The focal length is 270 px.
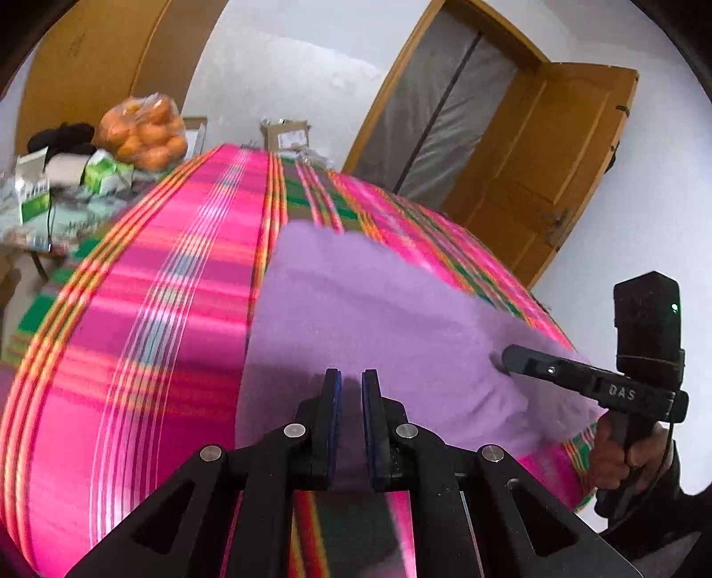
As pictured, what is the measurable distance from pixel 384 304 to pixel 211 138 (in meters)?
1.458

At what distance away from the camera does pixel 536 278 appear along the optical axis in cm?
101.6

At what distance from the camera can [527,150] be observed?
110.5 centimetres

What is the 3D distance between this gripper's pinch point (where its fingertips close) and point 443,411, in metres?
0.067

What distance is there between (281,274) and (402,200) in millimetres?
601

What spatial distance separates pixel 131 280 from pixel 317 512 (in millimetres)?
181

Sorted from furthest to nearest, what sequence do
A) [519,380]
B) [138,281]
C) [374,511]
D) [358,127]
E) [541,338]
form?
1. [358,127]
2. [541,338]
3. [519,380]
4. [138,281]
5. [374,511]

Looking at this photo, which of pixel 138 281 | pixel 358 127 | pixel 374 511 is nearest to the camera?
pixel 374 511

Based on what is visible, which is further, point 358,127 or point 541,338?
point 358,127

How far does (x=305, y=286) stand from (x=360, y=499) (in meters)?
0.133

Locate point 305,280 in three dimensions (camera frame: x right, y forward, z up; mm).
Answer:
(-33, 185, 17)

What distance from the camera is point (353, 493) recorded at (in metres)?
0.109

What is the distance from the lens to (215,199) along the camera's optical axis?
0.274 metres

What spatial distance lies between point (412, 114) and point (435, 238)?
4.646 ft

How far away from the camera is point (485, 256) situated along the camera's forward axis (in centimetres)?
61.5

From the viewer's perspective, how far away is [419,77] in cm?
123.0

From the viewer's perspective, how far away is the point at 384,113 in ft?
4.514

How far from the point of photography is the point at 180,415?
102mm

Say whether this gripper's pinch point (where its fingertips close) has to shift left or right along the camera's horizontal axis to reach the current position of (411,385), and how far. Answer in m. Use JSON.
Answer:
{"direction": "right", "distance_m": 0.035}

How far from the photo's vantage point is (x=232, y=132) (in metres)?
1.099

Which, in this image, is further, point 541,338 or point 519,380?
point 541,338

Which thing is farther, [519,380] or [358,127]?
[358,127]

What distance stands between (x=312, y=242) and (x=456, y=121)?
1870mm

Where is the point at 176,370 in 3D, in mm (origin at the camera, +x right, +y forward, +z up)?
(-93, 118, -34)

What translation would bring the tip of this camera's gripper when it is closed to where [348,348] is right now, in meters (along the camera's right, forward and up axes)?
(-0.003, 0.025, 0.010)

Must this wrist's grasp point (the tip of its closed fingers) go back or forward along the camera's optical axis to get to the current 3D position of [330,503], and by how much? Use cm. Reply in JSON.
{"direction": "back", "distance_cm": 2.9}

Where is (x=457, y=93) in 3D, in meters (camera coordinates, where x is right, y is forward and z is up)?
(0.685, 1.313, 1.412)
